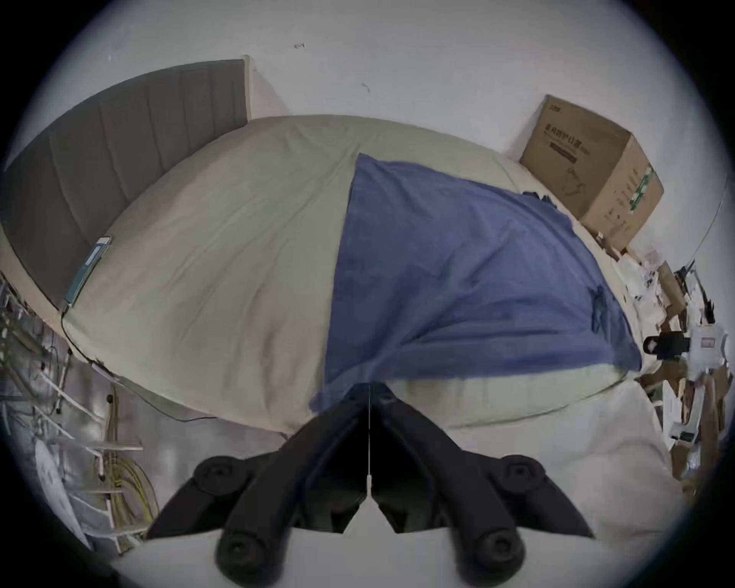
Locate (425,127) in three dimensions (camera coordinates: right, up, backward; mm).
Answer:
(286, 835, -849)

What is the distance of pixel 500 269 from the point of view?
271 millimetres

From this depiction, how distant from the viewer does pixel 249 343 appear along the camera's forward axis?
0.177 metres

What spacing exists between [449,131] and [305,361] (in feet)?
3.961

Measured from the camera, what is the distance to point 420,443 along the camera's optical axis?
0.060 m

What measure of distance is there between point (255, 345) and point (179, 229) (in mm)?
256

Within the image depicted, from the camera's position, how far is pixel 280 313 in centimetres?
19.8

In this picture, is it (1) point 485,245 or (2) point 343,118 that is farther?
(2) point 343,118

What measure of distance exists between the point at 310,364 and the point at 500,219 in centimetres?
40.7

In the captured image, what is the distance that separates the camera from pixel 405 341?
19.9cm

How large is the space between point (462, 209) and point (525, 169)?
92.7cm

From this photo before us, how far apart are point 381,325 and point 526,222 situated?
40.7 cm

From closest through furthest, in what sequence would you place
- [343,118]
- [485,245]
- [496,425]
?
[496,425]
[485,245]
[343,118]

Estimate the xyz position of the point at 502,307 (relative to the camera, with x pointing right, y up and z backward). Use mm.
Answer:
(166, -15, -234)

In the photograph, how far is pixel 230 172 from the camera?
363mm

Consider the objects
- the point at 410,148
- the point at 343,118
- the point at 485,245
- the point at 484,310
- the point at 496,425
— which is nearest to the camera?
the point at 496,425

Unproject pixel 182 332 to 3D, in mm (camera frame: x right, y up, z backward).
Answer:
(-190, -38, -168)

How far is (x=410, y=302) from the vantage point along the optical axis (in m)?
0.223

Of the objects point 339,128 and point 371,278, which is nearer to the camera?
point 371,278

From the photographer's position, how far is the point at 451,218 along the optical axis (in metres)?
0.329

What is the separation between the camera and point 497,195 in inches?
16.56

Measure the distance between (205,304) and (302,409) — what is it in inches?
5.87

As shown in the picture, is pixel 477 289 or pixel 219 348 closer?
pixel 219 348
